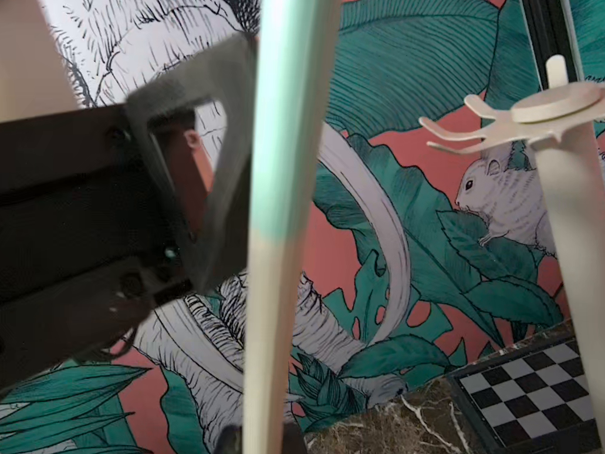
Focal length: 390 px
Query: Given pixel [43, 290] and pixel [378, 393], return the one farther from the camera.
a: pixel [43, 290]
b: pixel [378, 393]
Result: b
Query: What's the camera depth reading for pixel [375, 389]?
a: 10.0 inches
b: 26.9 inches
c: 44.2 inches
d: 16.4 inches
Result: b
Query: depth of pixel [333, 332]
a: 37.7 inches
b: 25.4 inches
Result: b
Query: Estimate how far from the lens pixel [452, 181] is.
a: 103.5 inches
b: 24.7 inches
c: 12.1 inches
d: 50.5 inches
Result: b
